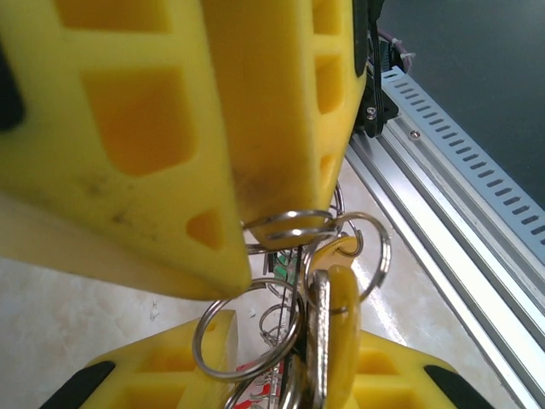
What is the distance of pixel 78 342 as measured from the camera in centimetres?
25.6

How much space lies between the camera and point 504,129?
350mm

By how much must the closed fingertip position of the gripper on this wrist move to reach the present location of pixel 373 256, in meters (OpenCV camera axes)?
(0.089, 0.008, 0.189)

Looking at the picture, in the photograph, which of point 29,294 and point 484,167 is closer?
point 29,294

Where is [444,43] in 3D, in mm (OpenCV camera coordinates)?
(229, -211, 428)

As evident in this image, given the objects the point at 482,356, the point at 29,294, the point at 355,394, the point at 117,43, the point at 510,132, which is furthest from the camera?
the point at 510,132

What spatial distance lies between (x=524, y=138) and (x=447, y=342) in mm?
238

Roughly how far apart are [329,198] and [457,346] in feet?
0.800

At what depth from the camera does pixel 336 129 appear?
0.205ft

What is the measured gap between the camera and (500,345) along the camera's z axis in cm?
24.3

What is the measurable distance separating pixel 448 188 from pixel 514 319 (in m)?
0.121

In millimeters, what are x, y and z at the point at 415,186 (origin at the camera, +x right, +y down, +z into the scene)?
(142, -20, 318)

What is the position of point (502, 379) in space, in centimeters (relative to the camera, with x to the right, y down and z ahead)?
(16.5, 12.1, 23.2)

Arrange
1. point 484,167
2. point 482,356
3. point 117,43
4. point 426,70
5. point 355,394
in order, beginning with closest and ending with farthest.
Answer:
point 117,43 < point 355,394 < point 482,356 < point 484,167 < point 426,70

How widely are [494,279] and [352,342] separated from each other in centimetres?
26.5

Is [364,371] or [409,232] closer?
[364,371]

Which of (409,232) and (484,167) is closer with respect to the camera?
(409,232)

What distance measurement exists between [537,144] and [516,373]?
0.232m

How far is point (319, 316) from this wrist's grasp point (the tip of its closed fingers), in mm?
32

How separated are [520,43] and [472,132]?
18.3cm

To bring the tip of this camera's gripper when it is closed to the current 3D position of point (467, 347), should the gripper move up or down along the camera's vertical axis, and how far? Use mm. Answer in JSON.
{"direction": "down", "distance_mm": 68}

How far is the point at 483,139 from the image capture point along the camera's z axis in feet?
1.129

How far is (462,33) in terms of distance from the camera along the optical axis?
437mm

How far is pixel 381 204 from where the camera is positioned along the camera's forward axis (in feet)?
1.015

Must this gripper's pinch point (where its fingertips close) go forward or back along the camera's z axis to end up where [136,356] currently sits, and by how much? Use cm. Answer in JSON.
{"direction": "back", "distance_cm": 2.7}

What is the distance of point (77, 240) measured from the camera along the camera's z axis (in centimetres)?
3.3

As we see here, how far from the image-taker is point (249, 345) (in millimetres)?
250
